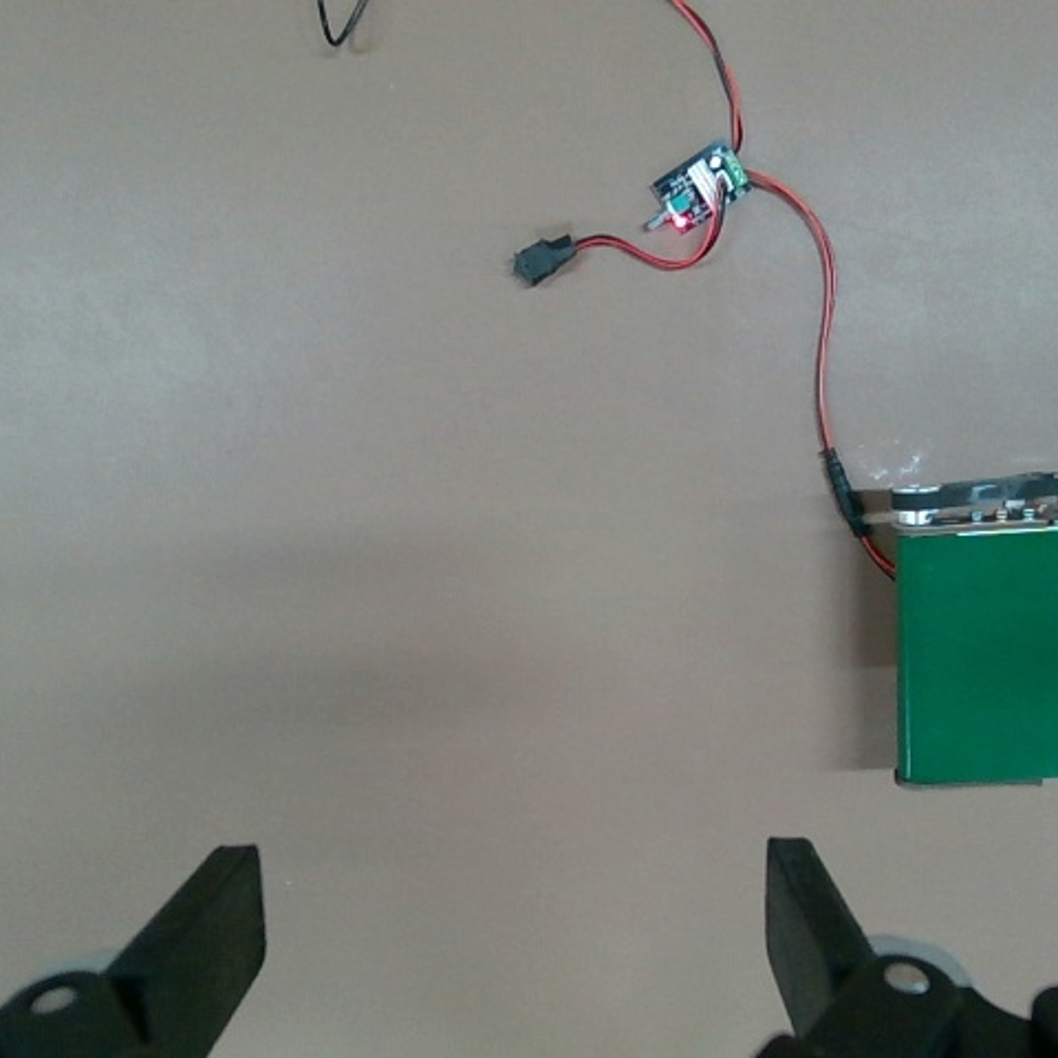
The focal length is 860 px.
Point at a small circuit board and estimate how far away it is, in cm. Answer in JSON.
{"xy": [691, 188], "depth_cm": 51.2}
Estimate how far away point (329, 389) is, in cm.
55.5
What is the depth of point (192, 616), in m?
0.587
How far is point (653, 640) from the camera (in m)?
0.570
